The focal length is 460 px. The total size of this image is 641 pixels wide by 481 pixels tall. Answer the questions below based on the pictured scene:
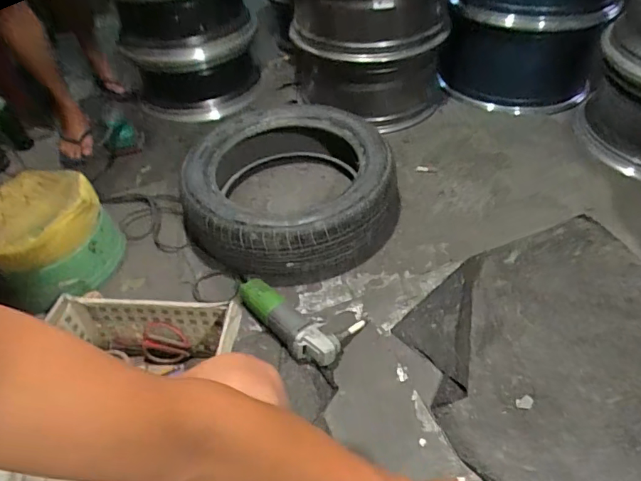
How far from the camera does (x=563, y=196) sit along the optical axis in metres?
1.13

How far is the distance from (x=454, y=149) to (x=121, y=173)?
96.1cm

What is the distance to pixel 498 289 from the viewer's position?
947 mm

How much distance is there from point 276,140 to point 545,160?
74.9 centimetres

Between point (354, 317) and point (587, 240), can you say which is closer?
point (354, 317)

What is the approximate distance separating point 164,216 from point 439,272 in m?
0.69

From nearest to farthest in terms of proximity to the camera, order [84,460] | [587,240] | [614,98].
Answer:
[84,460] → [587,240] → [614,98]

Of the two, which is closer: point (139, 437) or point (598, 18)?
point (139, 437)

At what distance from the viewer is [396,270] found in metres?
1.00

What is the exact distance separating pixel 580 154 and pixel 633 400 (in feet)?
2.52

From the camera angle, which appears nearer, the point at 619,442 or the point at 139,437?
the point at 139,437

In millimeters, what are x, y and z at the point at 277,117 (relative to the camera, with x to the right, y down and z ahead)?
(-117, -333, 1244)

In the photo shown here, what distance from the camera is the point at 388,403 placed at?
2.585ft

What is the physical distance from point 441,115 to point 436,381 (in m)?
0.92

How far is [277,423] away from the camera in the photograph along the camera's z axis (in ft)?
1.13

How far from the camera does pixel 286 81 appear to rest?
1.71 metres

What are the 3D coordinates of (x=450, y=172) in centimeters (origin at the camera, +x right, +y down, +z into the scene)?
(35.8, -18.7, 125.2)

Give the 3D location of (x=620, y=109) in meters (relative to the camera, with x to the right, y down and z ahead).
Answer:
(0.795, -0.348, 1.203)

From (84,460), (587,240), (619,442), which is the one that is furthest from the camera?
(587,240)

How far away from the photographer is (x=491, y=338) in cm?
85.2

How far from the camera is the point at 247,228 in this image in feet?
3.01

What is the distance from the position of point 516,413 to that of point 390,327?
0.26m

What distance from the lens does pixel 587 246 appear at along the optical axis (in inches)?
39.80
